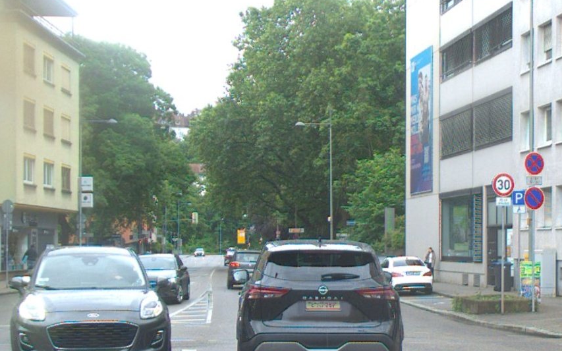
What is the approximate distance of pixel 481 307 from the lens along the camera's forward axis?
91.2 ft

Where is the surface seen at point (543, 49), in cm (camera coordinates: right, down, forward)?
(936, -430, 3780)

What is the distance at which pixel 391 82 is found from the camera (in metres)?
76.9

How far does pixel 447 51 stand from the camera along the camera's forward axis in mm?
49728

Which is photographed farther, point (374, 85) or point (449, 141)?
point (374, 85)

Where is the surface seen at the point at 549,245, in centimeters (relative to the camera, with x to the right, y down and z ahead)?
(934, 232, 3639)

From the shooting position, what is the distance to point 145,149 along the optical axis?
264ft

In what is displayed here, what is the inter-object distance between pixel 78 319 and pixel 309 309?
270cm

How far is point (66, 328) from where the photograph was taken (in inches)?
463

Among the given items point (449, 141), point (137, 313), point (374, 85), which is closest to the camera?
point (137, 313)

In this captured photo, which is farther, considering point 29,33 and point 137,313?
point 29,33

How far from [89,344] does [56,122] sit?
5265cm

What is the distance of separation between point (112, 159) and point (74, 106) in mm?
13335

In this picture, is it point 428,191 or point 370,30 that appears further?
point 370,30

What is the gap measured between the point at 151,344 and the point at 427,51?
140 ft

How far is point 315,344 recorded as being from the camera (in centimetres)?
1058

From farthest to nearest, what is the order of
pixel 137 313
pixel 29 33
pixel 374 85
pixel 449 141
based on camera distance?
pixel 374 85
pixel 29 33
pixel 449 141
pixel 137 313

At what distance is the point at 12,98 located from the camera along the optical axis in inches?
2205

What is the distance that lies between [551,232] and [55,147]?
34718mm

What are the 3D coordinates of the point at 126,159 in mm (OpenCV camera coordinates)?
(-11244, -1100, 79155)

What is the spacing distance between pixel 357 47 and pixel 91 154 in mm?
21389

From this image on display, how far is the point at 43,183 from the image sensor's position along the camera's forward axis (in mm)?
60167

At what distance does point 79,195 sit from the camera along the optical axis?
2669 inches
